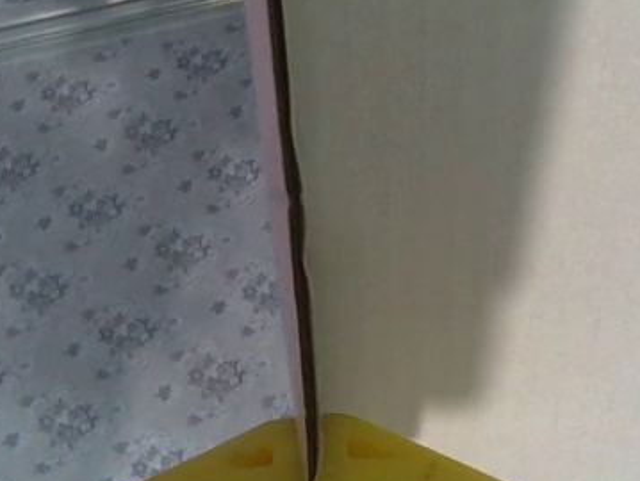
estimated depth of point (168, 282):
25 in
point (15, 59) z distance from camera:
25 in
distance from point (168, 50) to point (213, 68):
2 in
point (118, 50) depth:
26 in
